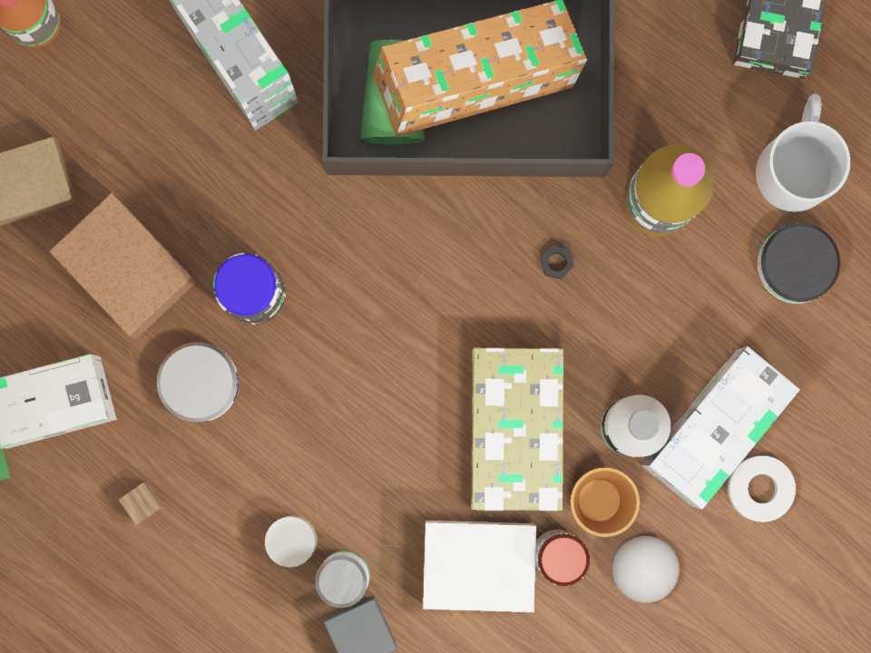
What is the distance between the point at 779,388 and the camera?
8.079ft

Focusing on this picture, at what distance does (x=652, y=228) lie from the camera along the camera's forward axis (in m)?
2.49

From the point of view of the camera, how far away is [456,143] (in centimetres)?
256.7

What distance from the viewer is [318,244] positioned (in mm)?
2564

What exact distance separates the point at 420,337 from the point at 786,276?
396mm

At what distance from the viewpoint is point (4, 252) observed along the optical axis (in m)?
2.56

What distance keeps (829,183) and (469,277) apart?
401 millimetres

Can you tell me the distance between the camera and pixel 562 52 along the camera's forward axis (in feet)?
8.14

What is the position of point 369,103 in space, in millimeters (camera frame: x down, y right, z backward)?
(-236, -70, -2514)

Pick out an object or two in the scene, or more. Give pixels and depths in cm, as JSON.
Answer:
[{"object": "can", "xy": [798, 263], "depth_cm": 253.0}, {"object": "bottle", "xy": [635, 426], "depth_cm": 239.0}]

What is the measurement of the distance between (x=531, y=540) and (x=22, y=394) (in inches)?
21.70

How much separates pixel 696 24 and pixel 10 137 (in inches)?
29.64

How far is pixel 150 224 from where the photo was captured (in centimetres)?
256.4

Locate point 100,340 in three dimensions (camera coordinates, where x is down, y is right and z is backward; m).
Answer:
(0.015, -0.361, -2.557)

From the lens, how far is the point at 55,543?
2546 millimetres
